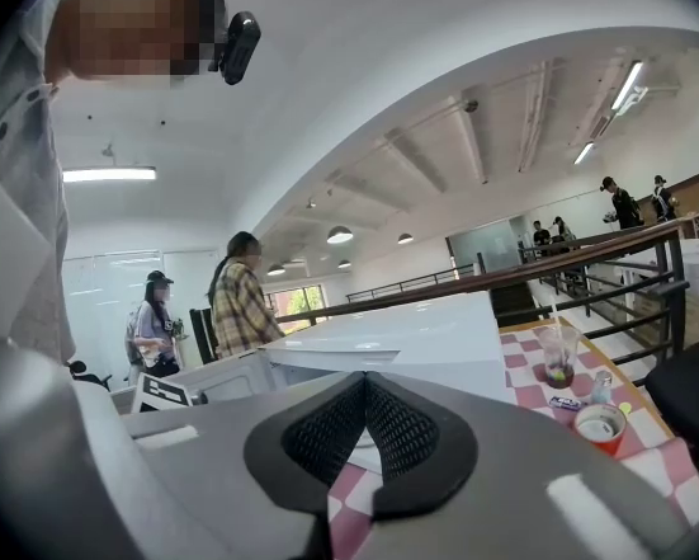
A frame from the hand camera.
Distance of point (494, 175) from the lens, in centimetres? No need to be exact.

Roughly 424 cm.

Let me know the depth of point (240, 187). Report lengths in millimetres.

Looks like 2728 mm.

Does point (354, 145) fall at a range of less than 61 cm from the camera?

No

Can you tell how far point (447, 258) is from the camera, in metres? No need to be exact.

It's roughly 4.87 m from the lens.

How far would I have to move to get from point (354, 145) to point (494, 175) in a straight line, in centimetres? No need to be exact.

It comes to 544 cm.

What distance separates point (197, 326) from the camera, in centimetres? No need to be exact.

Estimated at 150 cm.

